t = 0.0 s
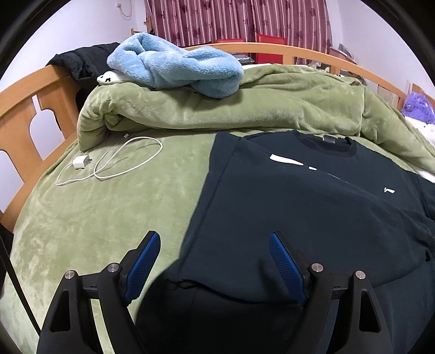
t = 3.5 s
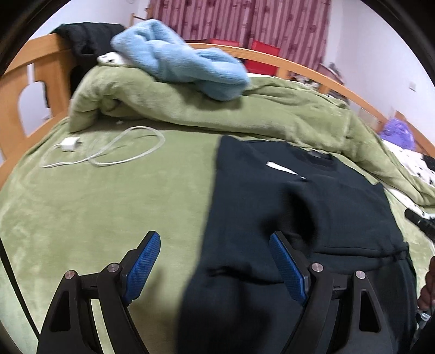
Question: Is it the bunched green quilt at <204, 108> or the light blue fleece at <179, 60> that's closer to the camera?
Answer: the light blue fleece

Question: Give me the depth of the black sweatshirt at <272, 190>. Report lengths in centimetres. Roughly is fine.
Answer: ~26 cm

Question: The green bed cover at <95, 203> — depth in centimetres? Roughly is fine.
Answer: ~21 cm

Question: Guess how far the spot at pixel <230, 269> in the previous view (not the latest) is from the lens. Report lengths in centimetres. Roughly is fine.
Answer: ~14 cm

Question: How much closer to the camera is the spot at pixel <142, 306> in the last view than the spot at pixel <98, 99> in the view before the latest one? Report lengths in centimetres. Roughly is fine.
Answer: 18 cm

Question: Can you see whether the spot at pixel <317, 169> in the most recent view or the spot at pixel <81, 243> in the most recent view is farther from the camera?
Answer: the spot at pixel <317, 169> in the most recent view

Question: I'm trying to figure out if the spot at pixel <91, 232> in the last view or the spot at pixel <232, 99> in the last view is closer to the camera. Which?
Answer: the spot at pixel <91, 232> in the last view

